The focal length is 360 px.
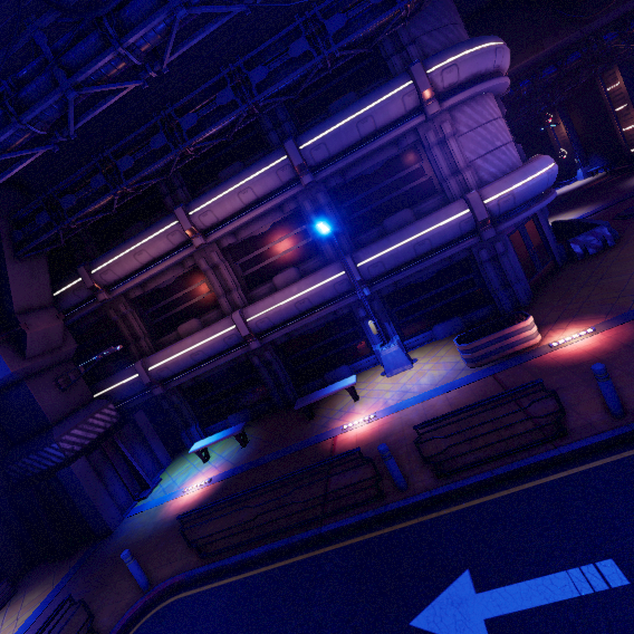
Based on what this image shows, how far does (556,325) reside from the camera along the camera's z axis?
11.1 m

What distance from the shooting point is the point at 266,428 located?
14701 millimetres

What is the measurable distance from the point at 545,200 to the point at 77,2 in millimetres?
15015

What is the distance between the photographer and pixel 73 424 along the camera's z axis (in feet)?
44.5

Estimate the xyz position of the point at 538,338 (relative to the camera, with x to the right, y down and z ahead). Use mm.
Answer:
(6457, 614, 10546)

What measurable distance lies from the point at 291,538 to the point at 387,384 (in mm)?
6270

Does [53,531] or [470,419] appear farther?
[53,531]

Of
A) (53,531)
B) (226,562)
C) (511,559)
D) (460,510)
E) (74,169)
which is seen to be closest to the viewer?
(511,559)

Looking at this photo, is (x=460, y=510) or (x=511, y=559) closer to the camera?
(x=511, y=559)

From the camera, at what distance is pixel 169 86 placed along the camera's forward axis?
38.9ft

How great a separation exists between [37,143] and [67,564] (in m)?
13.9

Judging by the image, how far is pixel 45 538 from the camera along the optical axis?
13.3 m

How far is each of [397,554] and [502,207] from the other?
1102cm

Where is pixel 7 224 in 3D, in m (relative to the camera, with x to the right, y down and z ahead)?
(-10.66, -3.18, 12.02)

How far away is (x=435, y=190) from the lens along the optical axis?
13.5 meters

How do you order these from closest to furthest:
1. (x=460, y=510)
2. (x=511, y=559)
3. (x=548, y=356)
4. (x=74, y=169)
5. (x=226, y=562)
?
(x=511, y=559)
(x=460, y=510)
(x=226, y=562)
(x=548, y=356)
(x=74, y=169)

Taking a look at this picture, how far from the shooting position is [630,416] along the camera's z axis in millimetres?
6740

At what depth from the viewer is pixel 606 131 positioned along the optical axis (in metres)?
30.2

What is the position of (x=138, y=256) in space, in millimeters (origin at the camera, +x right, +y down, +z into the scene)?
(-7247, -2495, 14331)

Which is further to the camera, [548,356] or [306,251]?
[306,251]

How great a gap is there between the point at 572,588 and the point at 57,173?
18470 millimetres

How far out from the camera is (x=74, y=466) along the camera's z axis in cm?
1231

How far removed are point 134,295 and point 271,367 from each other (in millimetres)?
6917
